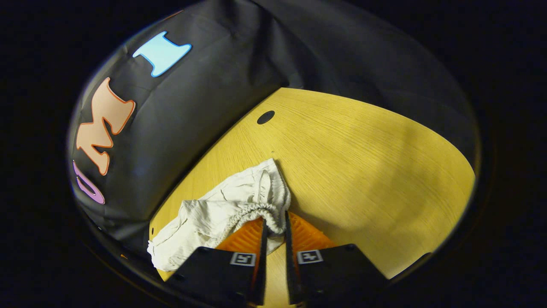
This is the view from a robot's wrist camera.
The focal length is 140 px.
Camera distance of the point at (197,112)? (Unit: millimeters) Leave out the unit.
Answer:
307
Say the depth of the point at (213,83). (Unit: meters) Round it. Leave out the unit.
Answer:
0.28
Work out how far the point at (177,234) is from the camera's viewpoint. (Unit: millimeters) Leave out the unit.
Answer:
203
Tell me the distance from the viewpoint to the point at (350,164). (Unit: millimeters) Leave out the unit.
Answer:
149
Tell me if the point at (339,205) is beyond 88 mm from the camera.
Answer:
yes
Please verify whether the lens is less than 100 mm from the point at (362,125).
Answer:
no
